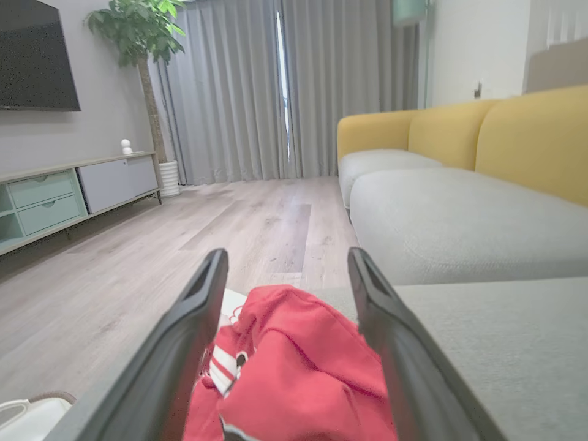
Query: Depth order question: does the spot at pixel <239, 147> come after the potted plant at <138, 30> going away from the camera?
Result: yes
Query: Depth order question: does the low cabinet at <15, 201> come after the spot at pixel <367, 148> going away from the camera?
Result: no
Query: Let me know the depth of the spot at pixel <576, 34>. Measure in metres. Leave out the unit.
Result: 1.454
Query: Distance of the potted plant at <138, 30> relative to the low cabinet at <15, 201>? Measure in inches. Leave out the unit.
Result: 78.1
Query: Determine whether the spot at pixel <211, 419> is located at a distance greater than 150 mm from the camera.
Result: yes
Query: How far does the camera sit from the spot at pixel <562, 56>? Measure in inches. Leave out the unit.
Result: 52.8
